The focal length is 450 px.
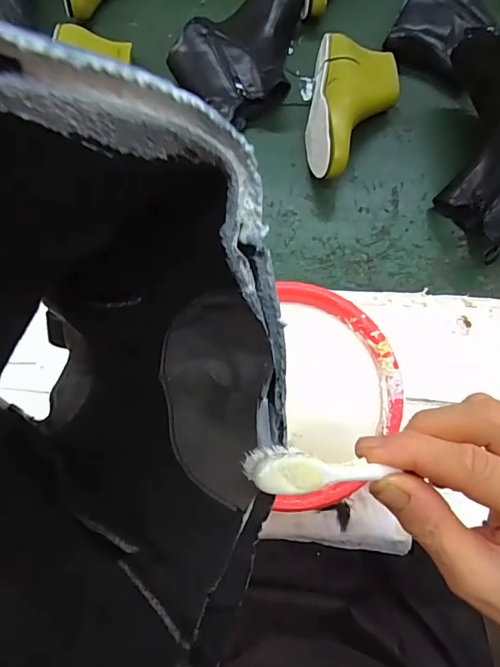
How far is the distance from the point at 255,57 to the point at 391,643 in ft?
2.29

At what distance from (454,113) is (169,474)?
65.9cm

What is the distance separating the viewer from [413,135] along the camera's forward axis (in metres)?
0.61

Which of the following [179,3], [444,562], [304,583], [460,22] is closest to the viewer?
[444,562]

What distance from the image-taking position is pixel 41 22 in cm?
74.3

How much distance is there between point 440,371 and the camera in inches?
18.28

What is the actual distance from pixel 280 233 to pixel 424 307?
0.632ft

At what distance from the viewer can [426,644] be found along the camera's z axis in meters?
0.43

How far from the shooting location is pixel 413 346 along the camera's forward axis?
47.2cm

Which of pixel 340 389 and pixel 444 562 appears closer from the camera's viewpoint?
pixel 444 562

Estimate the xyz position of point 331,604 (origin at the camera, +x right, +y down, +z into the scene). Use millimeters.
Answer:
(79, 261, 438)

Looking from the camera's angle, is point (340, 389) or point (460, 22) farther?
point (460, 22)

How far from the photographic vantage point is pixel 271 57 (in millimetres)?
620

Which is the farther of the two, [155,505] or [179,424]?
[179,424]

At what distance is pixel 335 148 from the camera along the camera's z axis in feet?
1.72

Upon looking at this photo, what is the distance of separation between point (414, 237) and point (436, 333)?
0.14 meters

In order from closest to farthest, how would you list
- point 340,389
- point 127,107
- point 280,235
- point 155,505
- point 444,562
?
point 127,107, point 155,505, point 444,562, point 340,389, point 280,235

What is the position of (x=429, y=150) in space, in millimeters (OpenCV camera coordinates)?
(241, -246, 610)

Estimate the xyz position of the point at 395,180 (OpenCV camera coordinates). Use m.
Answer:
(0.188, -0.198, 0.588)

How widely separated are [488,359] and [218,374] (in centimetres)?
37.7

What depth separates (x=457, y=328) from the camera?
0.48 meters

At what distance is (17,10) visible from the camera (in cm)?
66.3

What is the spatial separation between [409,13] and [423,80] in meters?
0.09
